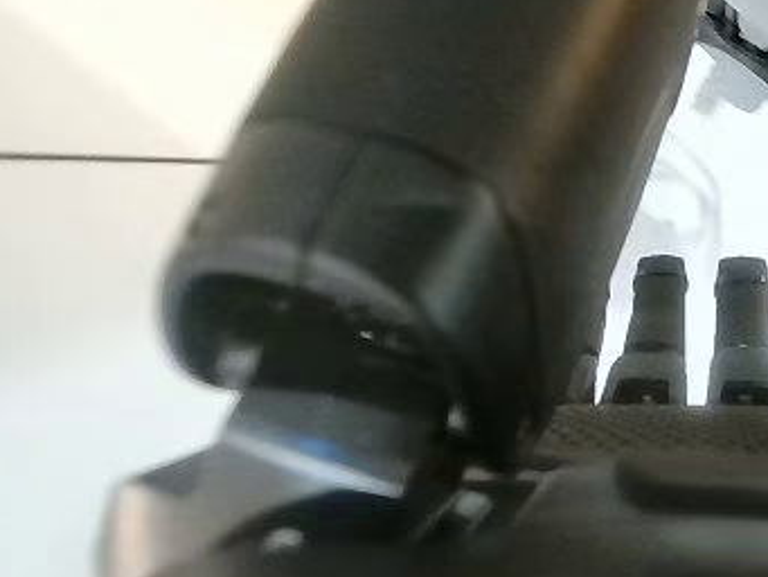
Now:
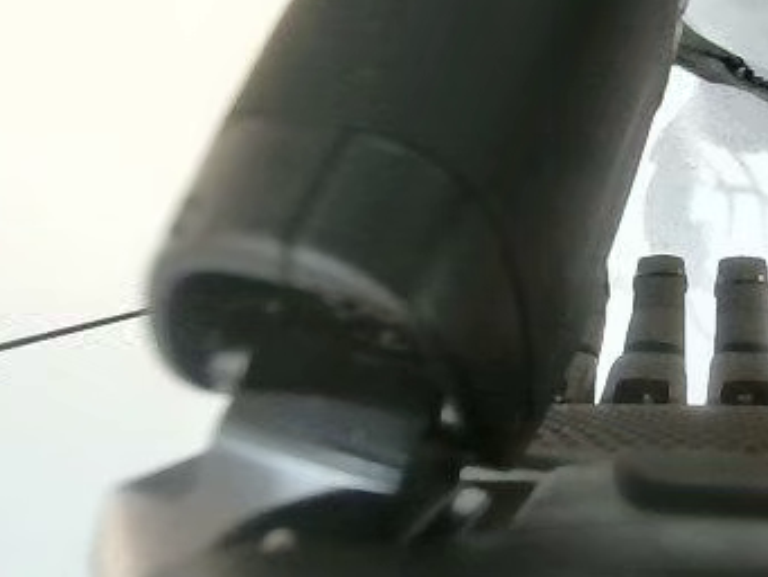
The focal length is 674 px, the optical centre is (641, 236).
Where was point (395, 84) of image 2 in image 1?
on the gripper
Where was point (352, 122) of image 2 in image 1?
on the gripper
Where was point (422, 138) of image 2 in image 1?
on the gripper
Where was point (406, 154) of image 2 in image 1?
on the gripper
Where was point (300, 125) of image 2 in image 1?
on the gripper
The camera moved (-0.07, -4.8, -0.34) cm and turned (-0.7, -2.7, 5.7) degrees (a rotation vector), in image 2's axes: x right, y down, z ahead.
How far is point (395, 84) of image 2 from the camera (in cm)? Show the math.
Match in image 1: it moves with the camera, so can't triangulate
Depth by eye ~ 5.3 cm
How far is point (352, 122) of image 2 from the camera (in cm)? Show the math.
Match in image 1: it moves with the camera, so can't triangulate
Depth by eye ~ 5.2 cm
